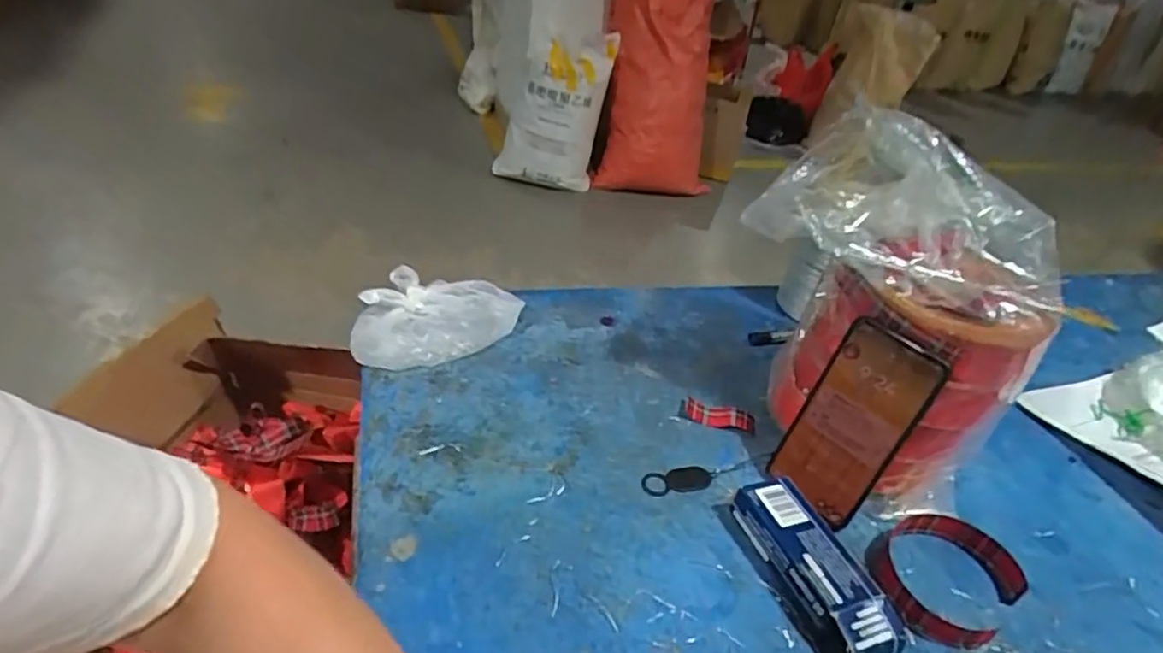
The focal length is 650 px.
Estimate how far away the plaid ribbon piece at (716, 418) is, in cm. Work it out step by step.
Opposite edges: (679, 407), (754, 425)
Real size across the line of sight ≈ 7.3 cm
Size in pixels = sqrt((754 - 679)^2 + (425 - 407)^2) = 77 px
Depth = focal length * real size / size in pixels = 650 * 7.3 / 77 = 61.6 cm
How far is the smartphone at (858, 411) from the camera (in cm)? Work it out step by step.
Opposite edges: (917, 336), (811, 505)
Real size across the line of sight ≈ 15.8 cm
Size in pixels = sqrt((917 - 811)^2 + (505 - 336)^2) = 199 px
Depth = focal length * real size / size in pixels = 650 * 15.8 / 199 = 51.6 cm
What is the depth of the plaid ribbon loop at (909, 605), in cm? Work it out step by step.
Opposite edges: (872, 540), (997, 631)
Real size across the line of sight ≈ 11.7 cm
Size in pixels = sqrt((997 - 872)^2 + (631 - 540)^2) = 155 px
Depth = focal length * real size / size in pixels = 650 * 11.7 / 155 = 49.1 cm
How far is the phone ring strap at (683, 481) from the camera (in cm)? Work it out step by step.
Opposite edges: (640, 484), (716, 472)
Real size across the line of sight ≈ 6.6 cm
Size in pixels = sqrt((716 - 640)^2 + (484 - 472)^2) = 77 px
Depth = focal length * real size / size in pixels = 650 * 6.6 / 77 = 55.7 cm
